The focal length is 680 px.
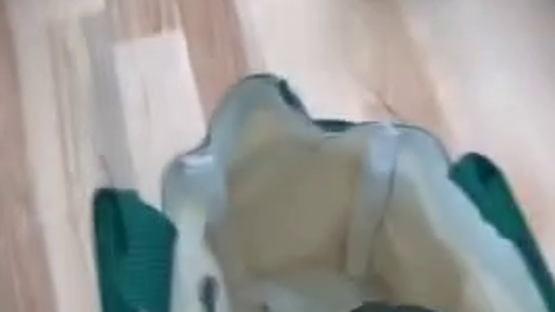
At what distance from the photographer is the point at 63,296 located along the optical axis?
13.97 inches

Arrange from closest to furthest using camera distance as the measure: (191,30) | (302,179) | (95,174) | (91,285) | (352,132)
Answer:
(352,132)
(302,179)
(91,285)
(95,174)
(191,30)

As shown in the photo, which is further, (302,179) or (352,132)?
(302,179)

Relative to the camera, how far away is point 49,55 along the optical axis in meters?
0.431

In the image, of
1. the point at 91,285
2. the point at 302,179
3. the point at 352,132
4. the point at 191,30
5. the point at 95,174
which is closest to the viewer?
the point at 352,132

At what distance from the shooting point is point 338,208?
279 mm

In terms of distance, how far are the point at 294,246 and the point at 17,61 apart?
227mm

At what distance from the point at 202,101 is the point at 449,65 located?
14.4 cm

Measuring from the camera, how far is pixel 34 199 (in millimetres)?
384

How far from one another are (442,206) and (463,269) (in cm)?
2.2

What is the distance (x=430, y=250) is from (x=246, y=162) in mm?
73

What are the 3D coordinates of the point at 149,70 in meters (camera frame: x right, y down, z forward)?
(-0.075, -0.050, 0.417)

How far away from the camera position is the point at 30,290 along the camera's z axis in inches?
14.15

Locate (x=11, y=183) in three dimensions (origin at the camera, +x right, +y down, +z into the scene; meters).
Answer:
(-0.147, 0.016, 0.391)

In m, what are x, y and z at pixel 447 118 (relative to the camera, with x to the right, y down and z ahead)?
(0.095, -0.021, 0.376)

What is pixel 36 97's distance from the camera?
0.417 m

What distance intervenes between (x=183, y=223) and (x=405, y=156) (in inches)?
2.98

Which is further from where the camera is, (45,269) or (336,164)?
(45,269)

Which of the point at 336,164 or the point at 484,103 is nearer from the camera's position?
the point at 336,164

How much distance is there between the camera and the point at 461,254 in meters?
0.217

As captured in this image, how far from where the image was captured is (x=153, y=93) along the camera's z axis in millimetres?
408

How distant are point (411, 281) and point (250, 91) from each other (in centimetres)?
10.6

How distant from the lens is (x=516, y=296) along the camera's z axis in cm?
20.4
